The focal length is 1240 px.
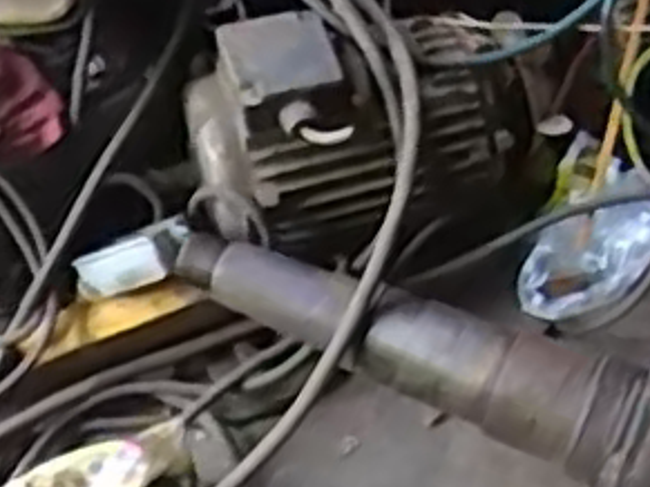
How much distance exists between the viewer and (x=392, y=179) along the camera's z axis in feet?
3.21

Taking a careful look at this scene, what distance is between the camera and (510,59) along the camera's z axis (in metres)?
1.03

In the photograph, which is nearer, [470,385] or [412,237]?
[470,385]

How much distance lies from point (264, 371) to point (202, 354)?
52 mm

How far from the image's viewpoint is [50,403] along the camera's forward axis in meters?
1.00

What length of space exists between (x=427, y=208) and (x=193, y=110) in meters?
0.20

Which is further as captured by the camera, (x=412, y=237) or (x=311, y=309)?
(x=412, y=237)

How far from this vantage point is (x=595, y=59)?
3.706 ft

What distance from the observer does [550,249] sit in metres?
1.02

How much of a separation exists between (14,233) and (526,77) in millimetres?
423

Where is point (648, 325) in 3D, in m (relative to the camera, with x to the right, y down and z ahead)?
(0.283, 0.071, 1.067)

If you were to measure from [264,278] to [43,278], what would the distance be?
0.628 feet

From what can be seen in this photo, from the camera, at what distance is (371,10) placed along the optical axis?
1002mm

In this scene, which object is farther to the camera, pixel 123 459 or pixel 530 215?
pixel 530 215

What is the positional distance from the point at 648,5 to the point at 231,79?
36.4 cm

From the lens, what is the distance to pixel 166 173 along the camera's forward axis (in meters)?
1.02

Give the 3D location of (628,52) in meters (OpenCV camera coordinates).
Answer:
(0.260, -0.164, 1.051)

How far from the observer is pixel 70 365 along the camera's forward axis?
977 millimetres

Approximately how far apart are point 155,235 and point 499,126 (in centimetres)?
28.3

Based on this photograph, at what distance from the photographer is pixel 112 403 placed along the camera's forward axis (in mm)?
997

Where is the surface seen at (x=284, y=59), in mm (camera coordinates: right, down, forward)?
(-29, -136, 930)
